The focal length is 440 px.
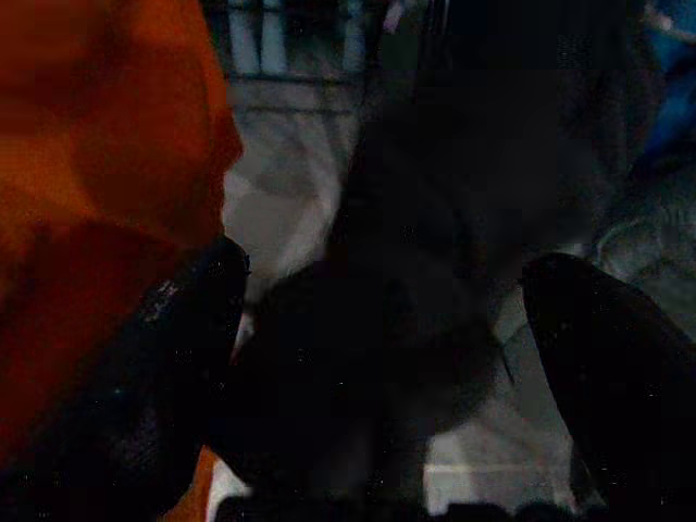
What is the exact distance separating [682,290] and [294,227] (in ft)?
2.22

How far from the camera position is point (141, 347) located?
0.211 ft

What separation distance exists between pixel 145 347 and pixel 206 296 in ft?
0.07

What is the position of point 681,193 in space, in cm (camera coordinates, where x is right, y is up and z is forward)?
(33.5, 6.3, 44.1)

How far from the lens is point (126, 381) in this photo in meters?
0.06

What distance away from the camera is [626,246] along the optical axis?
1.596ft

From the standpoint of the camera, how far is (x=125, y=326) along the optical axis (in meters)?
0.07

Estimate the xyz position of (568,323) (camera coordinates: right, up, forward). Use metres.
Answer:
(0.043, -0.013, 0.086)

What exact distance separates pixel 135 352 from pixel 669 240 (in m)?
0.51

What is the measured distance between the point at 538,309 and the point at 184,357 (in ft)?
0.24

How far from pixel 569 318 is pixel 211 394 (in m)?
0.07

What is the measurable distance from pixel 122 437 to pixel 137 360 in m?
0.01

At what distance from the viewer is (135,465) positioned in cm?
6.0

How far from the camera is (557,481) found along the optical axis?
28.61 inches

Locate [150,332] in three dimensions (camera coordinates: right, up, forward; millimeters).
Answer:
(-30, -11, 66)

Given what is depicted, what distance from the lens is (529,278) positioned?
0.10 meters

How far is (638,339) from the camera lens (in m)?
0.07

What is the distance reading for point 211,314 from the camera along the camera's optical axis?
0.09 meters
